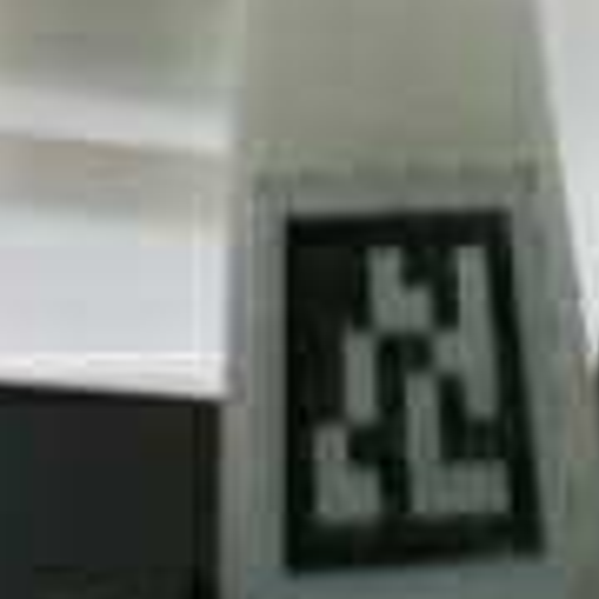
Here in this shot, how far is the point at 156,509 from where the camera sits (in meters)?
0.21

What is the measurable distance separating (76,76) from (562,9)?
0.200ft

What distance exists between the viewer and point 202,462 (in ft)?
0.69

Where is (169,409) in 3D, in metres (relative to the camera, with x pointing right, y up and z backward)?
(-0.024, -0.011, -0.202)

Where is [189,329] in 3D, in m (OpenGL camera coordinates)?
(-0.015, -0.002, -0.144)

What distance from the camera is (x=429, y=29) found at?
8.8cm

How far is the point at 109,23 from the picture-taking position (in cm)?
13.8

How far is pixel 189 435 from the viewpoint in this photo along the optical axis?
20.5 cm

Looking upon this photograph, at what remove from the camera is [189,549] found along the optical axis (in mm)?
221

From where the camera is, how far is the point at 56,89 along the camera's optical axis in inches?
5.26

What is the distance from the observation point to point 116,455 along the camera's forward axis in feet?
0.68

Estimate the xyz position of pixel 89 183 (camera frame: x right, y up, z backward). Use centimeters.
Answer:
(-2.7, 0.9, -13.7)

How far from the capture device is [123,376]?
0.489 feet

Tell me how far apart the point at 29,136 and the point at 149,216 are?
0.63 inches
